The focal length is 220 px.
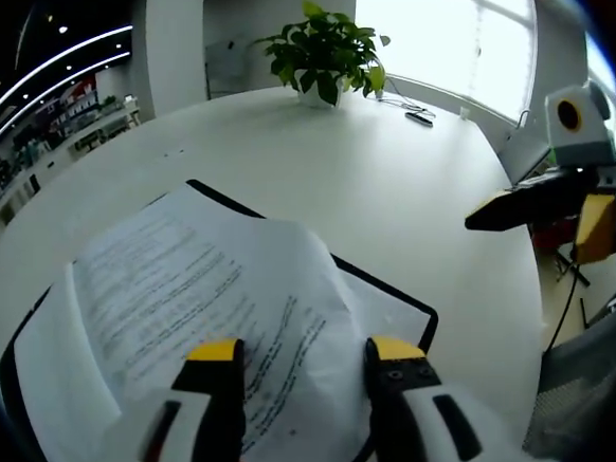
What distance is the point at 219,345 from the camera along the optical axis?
0.306ft

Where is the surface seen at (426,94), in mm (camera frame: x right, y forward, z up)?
(1071, 1541, 1249)

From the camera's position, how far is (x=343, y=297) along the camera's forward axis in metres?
0.137

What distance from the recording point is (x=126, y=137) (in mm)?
510

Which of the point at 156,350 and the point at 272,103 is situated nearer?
the point at 156,350

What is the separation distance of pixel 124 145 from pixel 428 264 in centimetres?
75.3

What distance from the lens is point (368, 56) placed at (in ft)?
1.597

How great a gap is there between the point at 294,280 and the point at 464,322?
14.0 centimetres

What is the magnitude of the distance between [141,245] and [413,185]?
0.333 meters

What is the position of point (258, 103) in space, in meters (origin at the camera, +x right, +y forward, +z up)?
(-0.170, 0.678, 0.451)

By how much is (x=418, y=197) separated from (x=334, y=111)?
451 mm

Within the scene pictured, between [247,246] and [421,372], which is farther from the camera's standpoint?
[247,246]

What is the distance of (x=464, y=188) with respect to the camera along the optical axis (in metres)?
0.296

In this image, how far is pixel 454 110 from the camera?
146.7cm

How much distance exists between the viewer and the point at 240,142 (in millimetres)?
372

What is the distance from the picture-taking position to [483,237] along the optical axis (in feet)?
0.693

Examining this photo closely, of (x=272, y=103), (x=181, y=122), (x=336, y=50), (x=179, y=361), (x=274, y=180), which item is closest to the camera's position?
(x=179, y=361)

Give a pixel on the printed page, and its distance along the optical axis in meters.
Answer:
(206, 292), 0.141 meters
